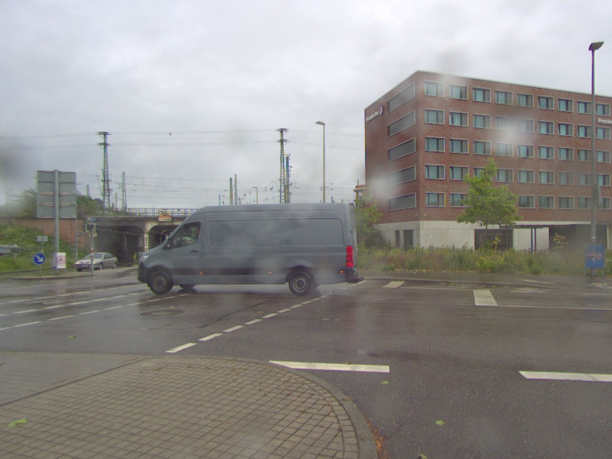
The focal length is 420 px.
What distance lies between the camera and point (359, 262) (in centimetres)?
1163

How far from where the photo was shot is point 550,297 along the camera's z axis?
993 centimetres

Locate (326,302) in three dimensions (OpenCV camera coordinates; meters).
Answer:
(0.59, 1.97, 11.61)

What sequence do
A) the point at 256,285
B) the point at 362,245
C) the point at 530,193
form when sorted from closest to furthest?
the point at 362,245, the point at 256,285, the point at 530,193

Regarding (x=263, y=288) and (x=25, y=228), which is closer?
(x=263, y=288)

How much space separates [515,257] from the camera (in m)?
18.3

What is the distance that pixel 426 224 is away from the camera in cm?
4602

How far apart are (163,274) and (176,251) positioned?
776 mm

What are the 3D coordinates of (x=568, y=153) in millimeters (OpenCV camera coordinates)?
(33840, -9396, 51949)

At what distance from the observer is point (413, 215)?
154 ft

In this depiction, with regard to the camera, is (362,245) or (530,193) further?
(530,193)

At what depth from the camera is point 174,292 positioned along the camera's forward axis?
12.4 m

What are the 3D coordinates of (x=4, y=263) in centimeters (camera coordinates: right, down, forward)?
(-2456, 268, 3556)

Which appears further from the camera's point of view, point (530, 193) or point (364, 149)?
point (364, 149)

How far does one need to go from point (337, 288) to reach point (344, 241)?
51.0 inches

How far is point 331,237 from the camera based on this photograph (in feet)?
38.8

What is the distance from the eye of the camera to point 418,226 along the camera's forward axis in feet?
150

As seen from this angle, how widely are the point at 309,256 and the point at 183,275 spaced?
391 centimetres

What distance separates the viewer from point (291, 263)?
1198 centimetres

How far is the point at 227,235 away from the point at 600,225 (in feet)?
154

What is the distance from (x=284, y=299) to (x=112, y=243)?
6330 cm

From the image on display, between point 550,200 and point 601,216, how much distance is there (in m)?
7.58

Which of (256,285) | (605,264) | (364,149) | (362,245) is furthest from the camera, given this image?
(364,149)
